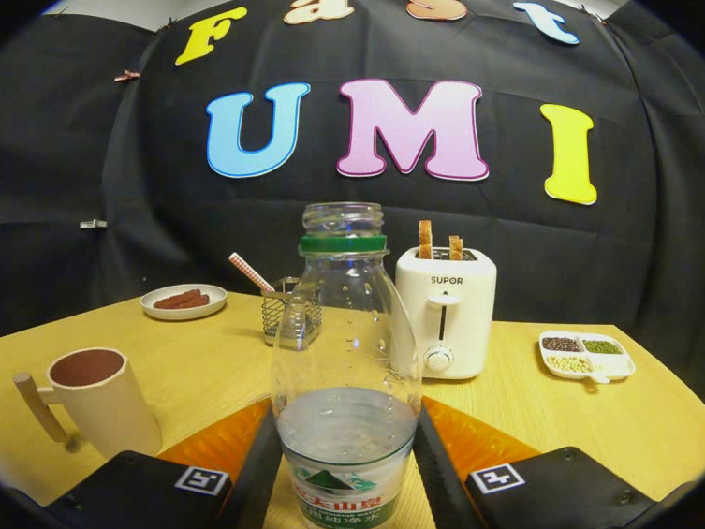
Query: What's the z-distance of the worktop located at (x=193, y=375) from the camera in millimetres?
Result: 341 millimeters
Query: Estimate, in the real 3D scene, the distance from the point at (x=165, y=186) to the cup located at (x=104, y=399). Give it in millimetres.
Result: 906 millimeters
Query: Compute the depth of the point at (x=165, y=186) in camera coordinates. Give it in millimetres.
Result: 838 millimeters
Query: The point at (x=436, y=242): how much farther than the bottle located at (x=345, y=367) in millimetres?
Result: 579 millimeters
Query: Give me the depth of the orange mat located at (x=469, y=437). Give it in millimetres.
Result: 95 millimeters
